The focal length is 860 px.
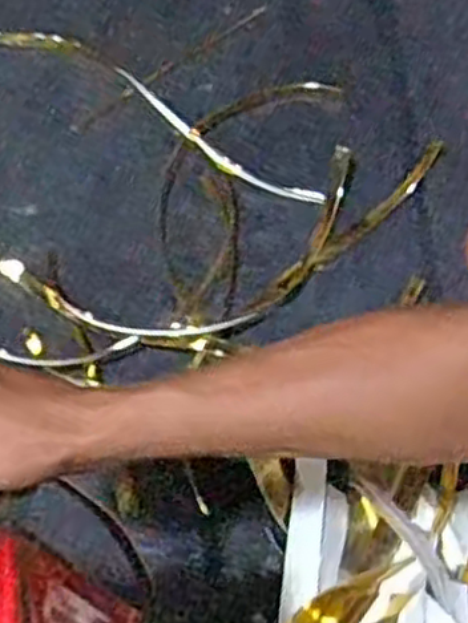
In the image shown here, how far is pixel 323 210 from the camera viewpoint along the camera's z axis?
0.857 m

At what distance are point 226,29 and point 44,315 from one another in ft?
1.297

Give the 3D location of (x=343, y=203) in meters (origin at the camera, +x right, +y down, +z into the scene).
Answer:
(0.111, -0.109, 0.857)

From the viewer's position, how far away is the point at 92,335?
2.771 feet

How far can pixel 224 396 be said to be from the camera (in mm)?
442

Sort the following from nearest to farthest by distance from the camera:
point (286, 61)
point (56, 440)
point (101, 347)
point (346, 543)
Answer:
point (56, 440) < point (346, 543) < point (101, 347) < point (286, 61)

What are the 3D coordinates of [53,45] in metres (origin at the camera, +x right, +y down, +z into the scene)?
(-0.208, -0.309, 0.997)

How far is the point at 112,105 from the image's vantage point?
0.966m

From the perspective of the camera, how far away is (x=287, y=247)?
868 millimetres

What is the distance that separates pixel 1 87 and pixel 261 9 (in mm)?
320

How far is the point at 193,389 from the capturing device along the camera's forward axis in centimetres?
44.3

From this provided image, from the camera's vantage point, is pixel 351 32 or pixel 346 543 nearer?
pixel 346 543

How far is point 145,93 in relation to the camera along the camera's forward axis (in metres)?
0.964

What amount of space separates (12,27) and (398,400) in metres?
0.828

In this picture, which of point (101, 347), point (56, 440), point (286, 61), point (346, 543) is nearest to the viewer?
point (56, 440)

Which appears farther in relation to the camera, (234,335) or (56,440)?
(234,335)

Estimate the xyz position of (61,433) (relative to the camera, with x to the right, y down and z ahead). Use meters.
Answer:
(-0.084, 0.060, 0.441)

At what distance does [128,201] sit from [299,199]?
0.597 ft

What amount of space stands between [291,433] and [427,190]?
44.3cm

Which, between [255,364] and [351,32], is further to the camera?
[351,32]

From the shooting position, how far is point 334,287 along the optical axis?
852 millimetres

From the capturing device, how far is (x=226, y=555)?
776 millimetres
